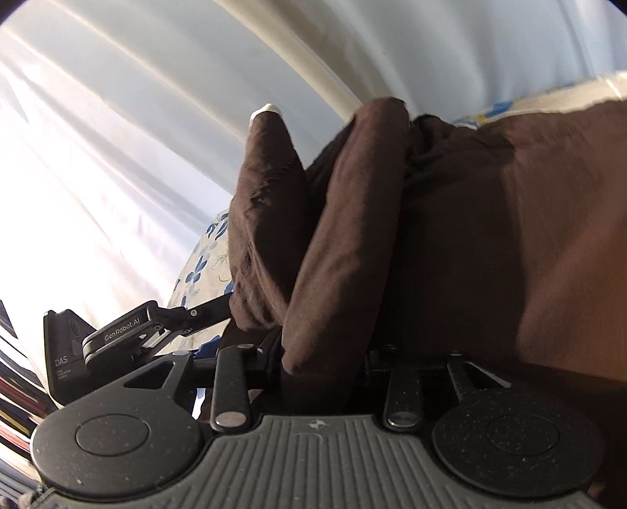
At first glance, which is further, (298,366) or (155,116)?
(155,116)

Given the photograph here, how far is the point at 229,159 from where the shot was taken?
24.39 inches

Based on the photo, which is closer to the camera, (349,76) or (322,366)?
(322,366)

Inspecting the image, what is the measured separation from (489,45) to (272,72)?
1.275ft

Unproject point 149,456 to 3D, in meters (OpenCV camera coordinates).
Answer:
(-0.030, 0.036, 0.039)

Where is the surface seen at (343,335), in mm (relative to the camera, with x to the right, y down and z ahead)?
(9, 22, 89)

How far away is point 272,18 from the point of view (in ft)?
1.145

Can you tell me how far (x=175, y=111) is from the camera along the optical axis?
0.527m

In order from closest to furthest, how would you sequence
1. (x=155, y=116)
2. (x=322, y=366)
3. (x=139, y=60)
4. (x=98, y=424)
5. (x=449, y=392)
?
(x=98, y=424) → (x=449, y=392) → (x=322, y=366) → (x=139, y=60) → (x=155, y=116)

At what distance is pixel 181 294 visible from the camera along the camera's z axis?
56.5 centimetres

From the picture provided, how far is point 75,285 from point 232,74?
709mm

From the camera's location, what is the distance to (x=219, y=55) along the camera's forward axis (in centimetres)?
42.9

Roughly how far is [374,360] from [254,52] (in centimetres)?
54.6

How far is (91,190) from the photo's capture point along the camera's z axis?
0.661 metres

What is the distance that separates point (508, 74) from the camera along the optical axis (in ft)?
1.090

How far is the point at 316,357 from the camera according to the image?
0.087 metres

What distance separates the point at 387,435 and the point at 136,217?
913mm

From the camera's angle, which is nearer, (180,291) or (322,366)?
(322,366)

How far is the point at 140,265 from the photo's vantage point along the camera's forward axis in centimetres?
79.8

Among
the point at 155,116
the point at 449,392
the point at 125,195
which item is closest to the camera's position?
the point at 449,392

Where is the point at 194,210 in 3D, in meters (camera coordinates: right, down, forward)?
(-0.332, -0.149, 0.762)

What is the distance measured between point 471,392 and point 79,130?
91.8 centimetres

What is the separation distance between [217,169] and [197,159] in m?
0.055
